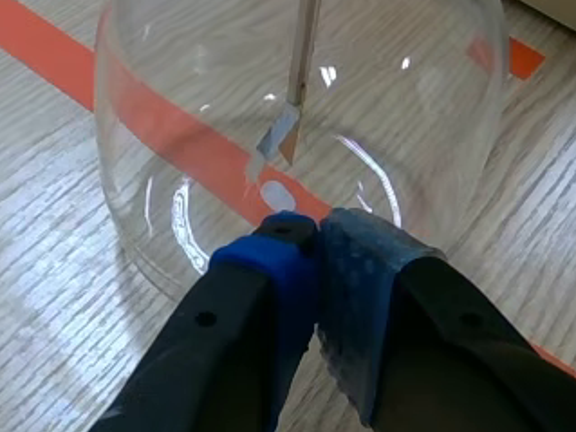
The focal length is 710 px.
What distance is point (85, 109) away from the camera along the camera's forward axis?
0.736ft

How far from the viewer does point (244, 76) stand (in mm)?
133

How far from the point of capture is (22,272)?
0.19 meters

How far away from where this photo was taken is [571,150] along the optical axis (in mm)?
239

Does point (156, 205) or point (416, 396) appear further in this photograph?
point (156, 205)

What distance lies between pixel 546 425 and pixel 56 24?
224 millimetres

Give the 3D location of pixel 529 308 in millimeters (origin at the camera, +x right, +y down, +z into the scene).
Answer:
(67, 26, 200)

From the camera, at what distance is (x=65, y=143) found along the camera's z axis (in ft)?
0.70

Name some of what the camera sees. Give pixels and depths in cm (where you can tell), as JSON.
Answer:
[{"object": "clear round glass flask", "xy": [203, 37]}, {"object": "small foil leaf", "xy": [278, 141], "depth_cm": 14.0}]

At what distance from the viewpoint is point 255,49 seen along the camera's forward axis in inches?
5.12

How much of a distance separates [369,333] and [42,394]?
0.325 ft

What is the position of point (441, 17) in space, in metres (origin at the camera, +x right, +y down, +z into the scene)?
(0.029, -0.038, 0.138)

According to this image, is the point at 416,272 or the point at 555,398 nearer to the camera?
the point at 555,398

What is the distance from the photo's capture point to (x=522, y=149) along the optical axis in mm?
237

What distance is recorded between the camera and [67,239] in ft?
0.64

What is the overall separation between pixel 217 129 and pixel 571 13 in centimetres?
18.9

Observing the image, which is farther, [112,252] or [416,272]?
[112,252]

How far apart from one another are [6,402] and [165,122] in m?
0.08
